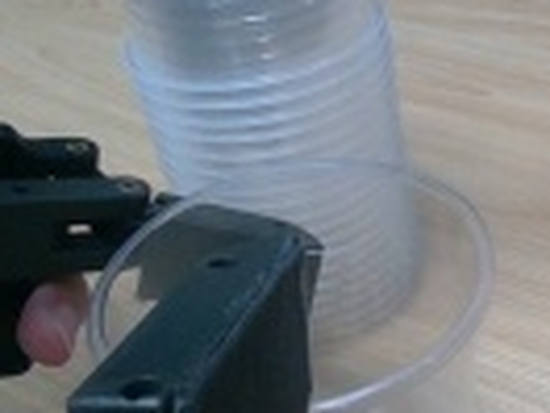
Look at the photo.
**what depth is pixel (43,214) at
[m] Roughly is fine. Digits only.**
0.21

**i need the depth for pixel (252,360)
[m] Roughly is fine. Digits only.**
0.08

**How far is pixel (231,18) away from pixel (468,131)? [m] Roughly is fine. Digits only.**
0.16

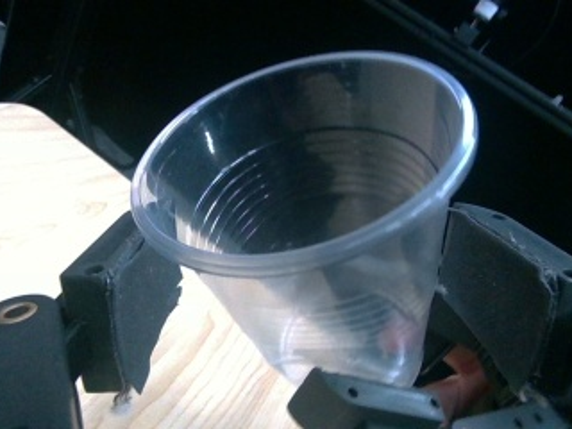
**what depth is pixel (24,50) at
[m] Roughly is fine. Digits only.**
1.21

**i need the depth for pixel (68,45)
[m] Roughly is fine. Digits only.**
1.21

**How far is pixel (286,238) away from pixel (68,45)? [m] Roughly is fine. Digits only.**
1.40

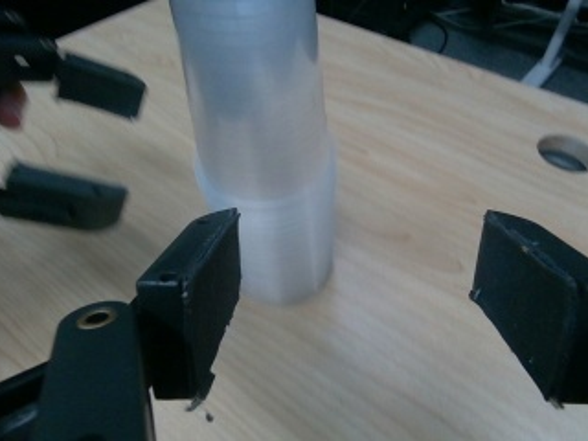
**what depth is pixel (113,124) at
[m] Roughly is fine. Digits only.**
0.39

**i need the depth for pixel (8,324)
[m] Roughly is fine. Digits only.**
0.26

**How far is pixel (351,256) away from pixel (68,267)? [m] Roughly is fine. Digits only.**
0.20

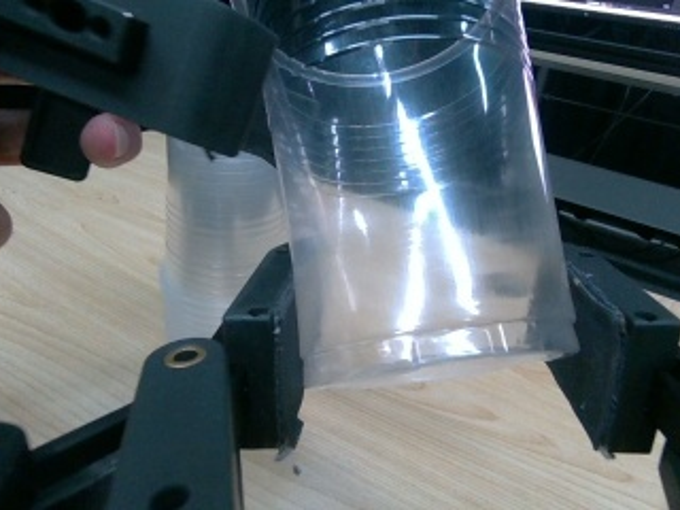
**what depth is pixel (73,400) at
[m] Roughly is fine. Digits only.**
0.28

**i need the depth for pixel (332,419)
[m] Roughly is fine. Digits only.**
0.28

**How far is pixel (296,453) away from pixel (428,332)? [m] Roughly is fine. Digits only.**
0.22

